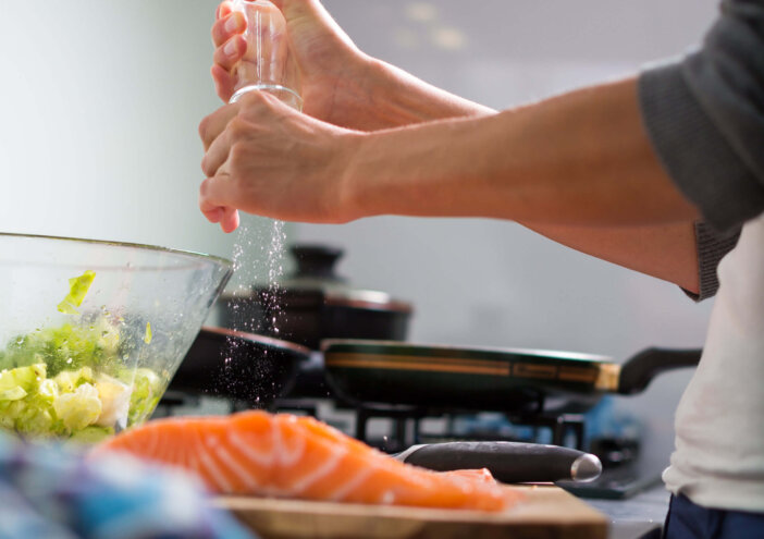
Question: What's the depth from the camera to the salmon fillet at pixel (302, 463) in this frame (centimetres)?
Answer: 65.6

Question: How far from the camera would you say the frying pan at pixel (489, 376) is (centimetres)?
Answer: 139.3

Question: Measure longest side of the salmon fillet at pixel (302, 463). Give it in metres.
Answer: 0.221

